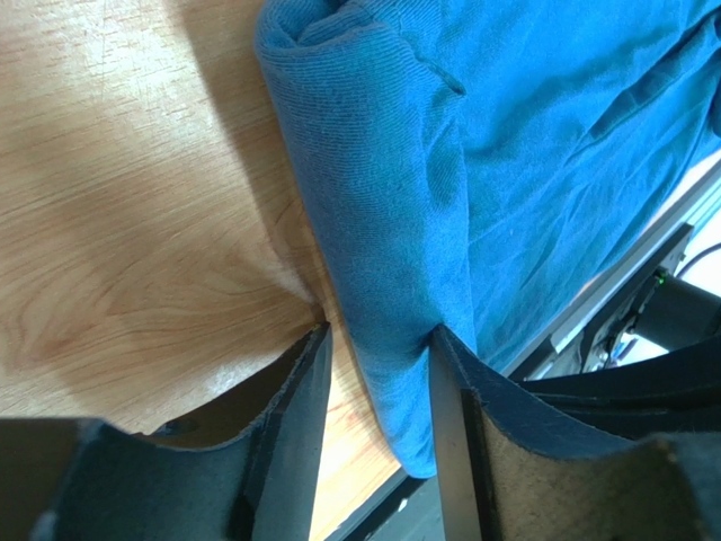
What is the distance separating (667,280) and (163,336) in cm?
43.9

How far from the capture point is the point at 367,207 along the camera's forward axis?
0.12 meters

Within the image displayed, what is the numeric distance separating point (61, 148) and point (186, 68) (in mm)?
26

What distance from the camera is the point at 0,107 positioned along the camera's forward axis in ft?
0.25

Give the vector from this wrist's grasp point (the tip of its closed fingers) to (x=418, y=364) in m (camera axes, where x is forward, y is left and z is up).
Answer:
(0.011, -0.014, -0.011)

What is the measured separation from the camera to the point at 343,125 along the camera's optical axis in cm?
10.0

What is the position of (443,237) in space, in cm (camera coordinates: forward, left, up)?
(13.6, -2.3, 0.9)

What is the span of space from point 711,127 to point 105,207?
1.111ft

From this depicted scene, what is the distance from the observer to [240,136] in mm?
104

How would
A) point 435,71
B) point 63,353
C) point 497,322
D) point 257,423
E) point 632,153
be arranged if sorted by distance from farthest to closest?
point 632,153 → point 497,322 → point 435,71 → point 63,353 → point 257,423

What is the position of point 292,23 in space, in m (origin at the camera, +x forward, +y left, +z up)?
(0.096, 0.013, 0.048)

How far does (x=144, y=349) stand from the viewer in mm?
112

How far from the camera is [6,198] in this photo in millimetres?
81

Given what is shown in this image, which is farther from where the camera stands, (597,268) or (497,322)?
(597,268)

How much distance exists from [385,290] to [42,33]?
91mm

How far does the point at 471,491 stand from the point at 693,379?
141 mm

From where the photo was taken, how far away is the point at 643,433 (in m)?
0.17

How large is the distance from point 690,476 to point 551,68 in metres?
0.16

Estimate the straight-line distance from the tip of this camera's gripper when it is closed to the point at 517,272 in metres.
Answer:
0.09

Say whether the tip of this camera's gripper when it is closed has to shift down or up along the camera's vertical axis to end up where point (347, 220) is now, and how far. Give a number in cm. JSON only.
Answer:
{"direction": "up", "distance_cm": 3.2}

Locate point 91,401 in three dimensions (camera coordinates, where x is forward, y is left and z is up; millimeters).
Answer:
(109, 59, -29)

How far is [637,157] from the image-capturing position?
25.1 centimetres

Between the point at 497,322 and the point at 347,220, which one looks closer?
the point at 347,220

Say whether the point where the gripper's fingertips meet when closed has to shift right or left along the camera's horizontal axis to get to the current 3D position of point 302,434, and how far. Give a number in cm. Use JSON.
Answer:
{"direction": "left", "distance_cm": 1.7}

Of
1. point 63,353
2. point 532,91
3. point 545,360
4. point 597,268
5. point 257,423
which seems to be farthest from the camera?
point 545,360

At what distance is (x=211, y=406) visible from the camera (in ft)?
0.28
